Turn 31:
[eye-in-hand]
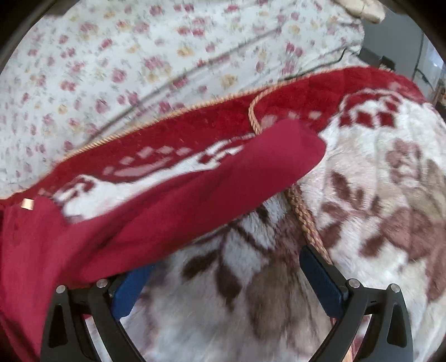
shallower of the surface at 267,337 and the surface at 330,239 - The surface at 267,337
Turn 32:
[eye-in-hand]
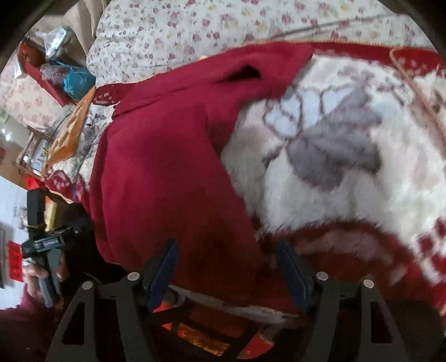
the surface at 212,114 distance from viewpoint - 16.8cm
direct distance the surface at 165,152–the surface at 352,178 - 17.5cm
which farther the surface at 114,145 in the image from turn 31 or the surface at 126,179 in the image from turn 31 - The surface at 114,145 in the image from turn 31
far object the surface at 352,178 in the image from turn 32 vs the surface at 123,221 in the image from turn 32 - The surface at 123,221 in the image from turn 32
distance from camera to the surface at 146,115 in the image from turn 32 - 22.3cm
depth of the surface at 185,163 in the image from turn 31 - 19.2cm
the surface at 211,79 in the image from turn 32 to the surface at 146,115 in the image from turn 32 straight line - 11.2cm
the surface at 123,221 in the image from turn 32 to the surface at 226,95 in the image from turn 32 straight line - 19.0cm
